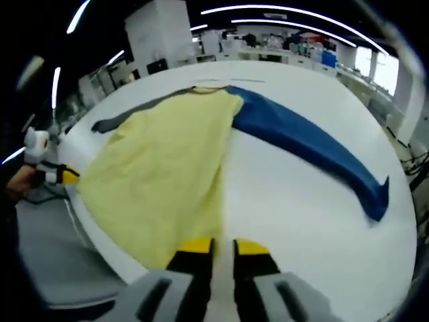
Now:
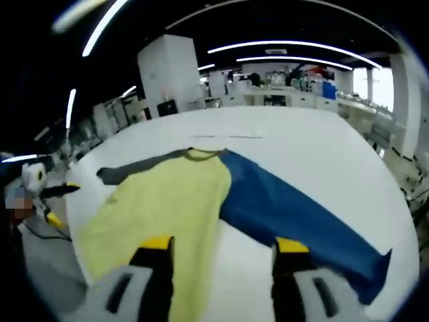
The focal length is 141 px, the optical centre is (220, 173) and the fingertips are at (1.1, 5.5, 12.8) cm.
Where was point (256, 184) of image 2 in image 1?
[265, 107]
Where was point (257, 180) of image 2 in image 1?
[265, 105]
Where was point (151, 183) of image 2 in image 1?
[158, 115]
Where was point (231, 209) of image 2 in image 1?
[244, 122]
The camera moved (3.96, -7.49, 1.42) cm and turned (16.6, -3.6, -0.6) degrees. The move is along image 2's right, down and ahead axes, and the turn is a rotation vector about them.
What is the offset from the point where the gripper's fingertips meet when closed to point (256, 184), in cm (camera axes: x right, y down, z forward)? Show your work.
Match in image 1: (265, 107)
Lens distortion: too large to triangulate
Depth by eye ≈ 25.4 cm
Right of the camera ≈ 6.6 cm
Down from the camera ≈ 2.1 cm
Offset = (right, down, depth) − fingertips = (6.6, 2.1, 25.4) − (1.1, 5.5, 12.8) = (5.5, -3.4, 12.6) cm
Between the fingers? no
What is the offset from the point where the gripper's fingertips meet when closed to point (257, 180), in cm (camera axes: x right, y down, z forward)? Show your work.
Match in image 1: (265, 105)
Lens distortion: too large to triangulate
Depth by eye ≈ 26.2 cm
Right of the camera ≈ 7.0 cm
Down from the camera ≈ 1.4 cm
Offset = (right, down, depth) − fingertips = (7.0, 1.4, 26.2) − (1.1, 5.5, 12.8) = (5.9, -4.1, 13.4) cm
Between the fingers? no
